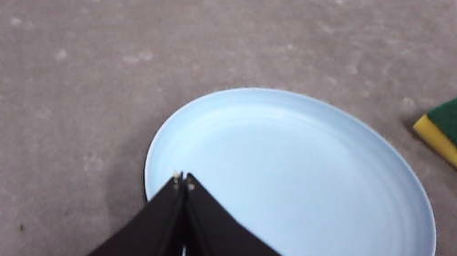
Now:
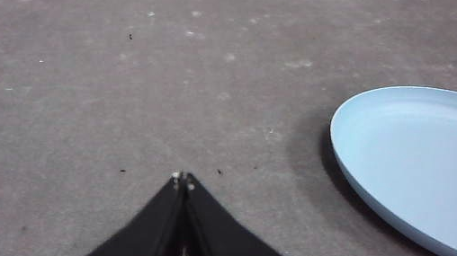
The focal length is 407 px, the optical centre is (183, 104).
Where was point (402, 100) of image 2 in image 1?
[231, 104]
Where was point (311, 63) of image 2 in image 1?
[152, 55]
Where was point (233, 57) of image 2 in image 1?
[64, 54]
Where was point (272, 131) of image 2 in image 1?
[93, 157]
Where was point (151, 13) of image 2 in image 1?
out of view
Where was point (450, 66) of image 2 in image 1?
[289, 45]
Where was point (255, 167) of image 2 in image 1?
[66, 213]
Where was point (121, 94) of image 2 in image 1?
out of view
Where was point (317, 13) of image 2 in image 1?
out of view
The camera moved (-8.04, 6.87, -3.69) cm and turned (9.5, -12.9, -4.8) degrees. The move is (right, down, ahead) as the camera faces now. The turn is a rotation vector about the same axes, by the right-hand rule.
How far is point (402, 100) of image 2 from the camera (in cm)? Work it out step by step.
Same point in image 1: (231, 104)
Lens distortion: small
With the camera's turn undone = (231, 104) rotated by (-9.5, 12.9, 4.8) degrees = (327, 183)
Parallax in y = 183 - 100 = 83 px
Pixels from centre = 183 - 104 = 79 px
Depth = (focal length · move down - pixels from centre · move ahead) / parallax = (407 · 6.87 - 79 · (-3.69)) / 83 = (2796.09 - (-291.51)) / 83 = 3087.6 / 83 = 37.2 cm
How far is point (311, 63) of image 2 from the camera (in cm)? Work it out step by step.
Same point in image 1: (152, 55)
Lens distortion: small
With the camera's turn undone = (152, 55) rotated by (-9.5, 12.9, 4.8) degrees = (246, 124)
Parallax in x = 246 - 311 = -65 px
Pixels from centre = 246 - 183 = 63 px
Depth = (focal length · move right - pixels from centre · move ahead) / parallax = (407 · (-8.04) - 63 · (-3.69)) / (-65) = (-3272.28 - (-232.47)) / (-65) = -3039.81 / (-65) = 46.8 cm
